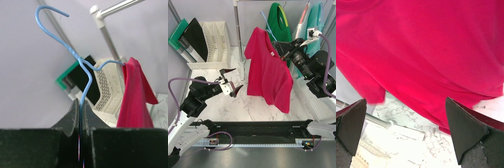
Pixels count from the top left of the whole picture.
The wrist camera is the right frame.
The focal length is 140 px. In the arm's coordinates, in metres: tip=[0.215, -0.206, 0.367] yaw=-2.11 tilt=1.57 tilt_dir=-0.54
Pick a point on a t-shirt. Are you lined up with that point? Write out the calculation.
T-shirt: at (415, 53)
Where the gripper would land if lowered vertically: (488, 157)
Gap right in the picture ~ -0.021 m
Gap up in the picture ~ 0.163 m
Picture right, in the arm's axes = (cos(yaw), sin(yaw)) = (cos(-2.11), sin(-2.11)) = (-0.513, -0.858)
Picture up, in the arm's axes = (-sin(yaw), cos(yaw)) = (0.858, -0.513)
Move = gap right * picture right + gap up * picture up = -0.021 * (-0.513, -0.858) + 0.163 * (0.858, -0.513) = (0.151, -0.066) m
Goal = tip + move = (0.215, -0.206) + (0.151, -0.066) = (0.366, -0.272) m
Distance to move = sqrt(0.151**2 + (-0.066)**2) = 0.165 m
Lined up (within 0.02 m)? 0.165 >= 0.02, so no
